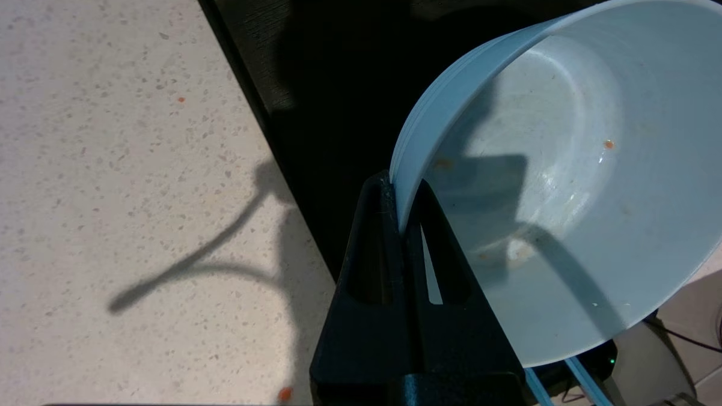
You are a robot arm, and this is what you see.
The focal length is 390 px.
At what distance from the camera does the point at (27, 365) appear, in mm?
252
Under 520 mm from the camera, the point at (199, 266)?
Yes.
distance from camera to the point at (33, 235), in mm?
233
Work out how far the point at (134, 234) is from the point at (27, 365). (Unit: mm)
119
